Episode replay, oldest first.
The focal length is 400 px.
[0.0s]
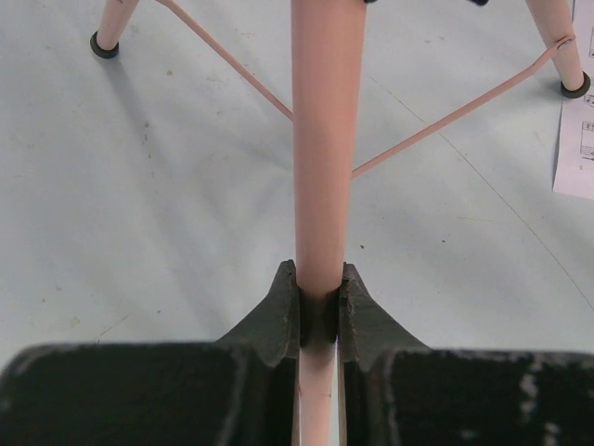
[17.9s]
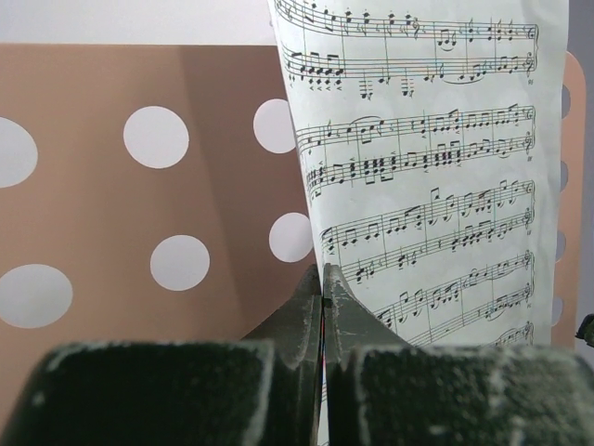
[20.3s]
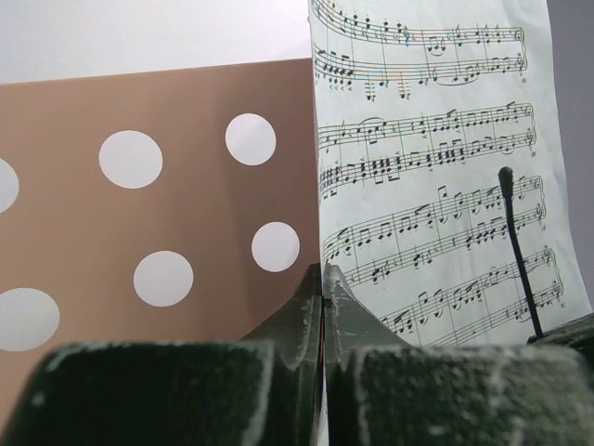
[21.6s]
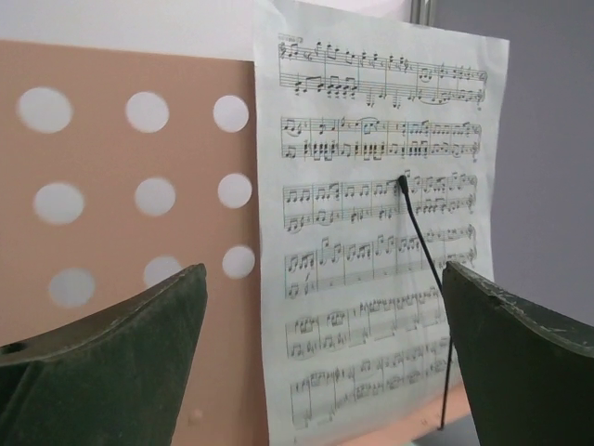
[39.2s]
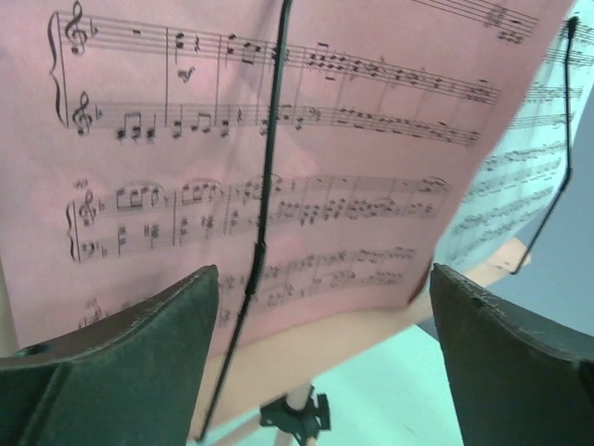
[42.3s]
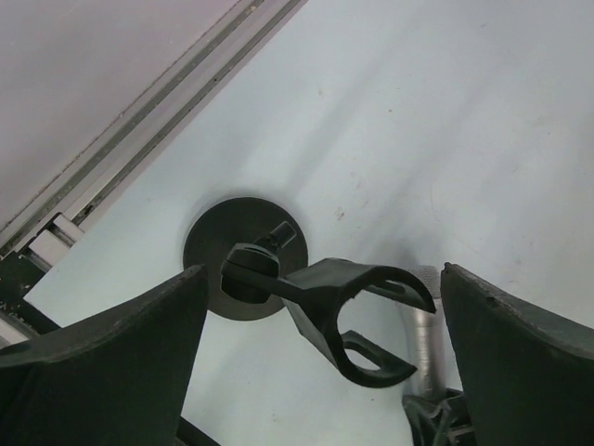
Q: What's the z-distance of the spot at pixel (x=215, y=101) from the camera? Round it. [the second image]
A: Around 6 in.
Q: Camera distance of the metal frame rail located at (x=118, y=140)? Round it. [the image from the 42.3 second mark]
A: Around 16 in.
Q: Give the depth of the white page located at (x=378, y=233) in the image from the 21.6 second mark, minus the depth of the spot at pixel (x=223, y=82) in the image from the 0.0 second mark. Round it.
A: -2 in.
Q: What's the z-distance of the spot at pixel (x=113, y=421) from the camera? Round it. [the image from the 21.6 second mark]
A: Around 3 in.
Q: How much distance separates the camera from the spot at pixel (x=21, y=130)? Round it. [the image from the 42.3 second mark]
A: Around 13 in.
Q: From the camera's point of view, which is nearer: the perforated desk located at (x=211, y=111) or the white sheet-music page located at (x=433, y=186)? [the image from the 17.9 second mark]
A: The perforated desk.
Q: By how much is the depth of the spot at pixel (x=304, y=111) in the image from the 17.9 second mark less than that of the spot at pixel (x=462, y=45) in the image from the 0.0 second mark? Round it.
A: 7 in.
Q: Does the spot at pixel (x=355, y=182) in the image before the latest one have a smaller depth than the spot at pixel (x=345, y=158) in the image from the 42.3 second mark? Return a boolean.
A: True
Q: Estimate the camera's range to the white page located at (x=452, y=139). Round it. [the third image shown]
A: Around 7 in.
